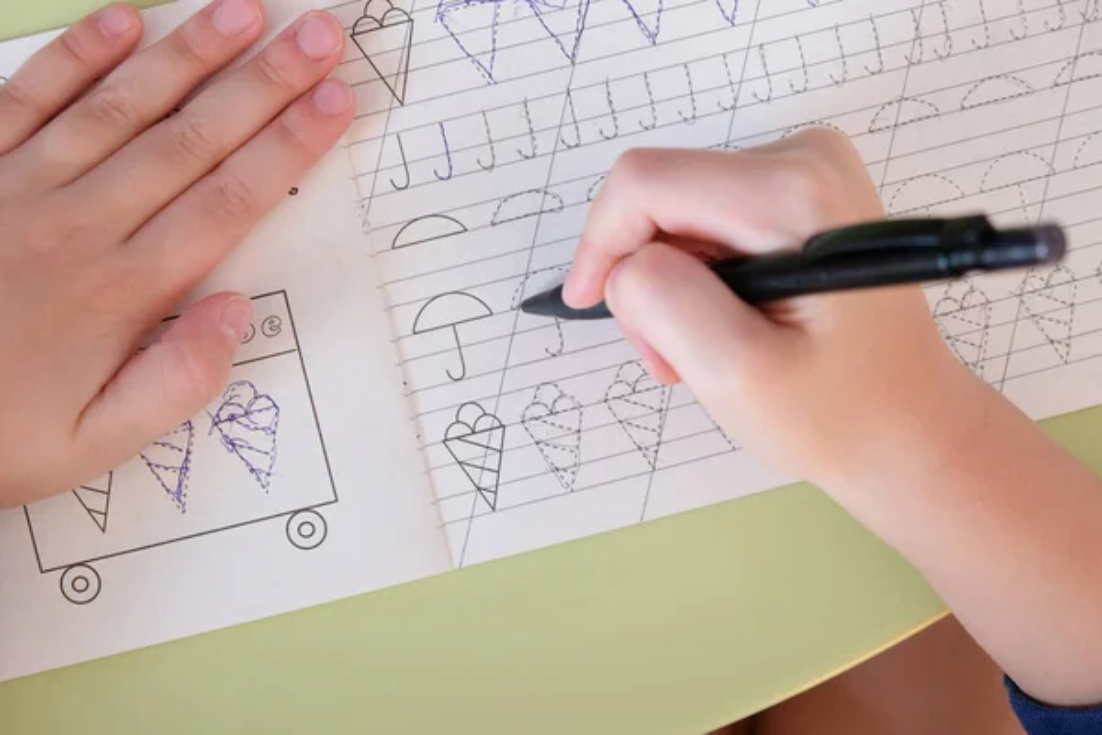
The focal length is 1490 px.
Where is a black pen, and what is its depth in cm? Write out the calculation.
Pixel: (865, 261)
Edges: (520, 305), (1060, 236)
Apparent size = sqrt((1060 - 520)^2 + (305 - 236)^2) = 544 px
Real size ≈ 12.4 cm
Distance from the camera = focal length * real size / apparent size = 1490 * 12.4 / 544 = 34.0 cm
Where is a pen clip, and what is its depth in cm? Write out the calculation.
Pixel: (897, 237)
Edges: (803, 250), (992, 228)
Apparent size = sqrt((992 - 803)^2 + (250 - 228)^2) = 190 px
Real size ≈ 4.3 cm
Distance from the camera = focal length * real size / apparent size = 1490 * 4.3 / 190 = 33.7 cm
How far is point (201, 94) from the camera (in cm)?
45.9
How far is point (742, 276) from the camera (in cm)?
38.1
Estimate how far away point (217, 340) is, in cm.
44.6
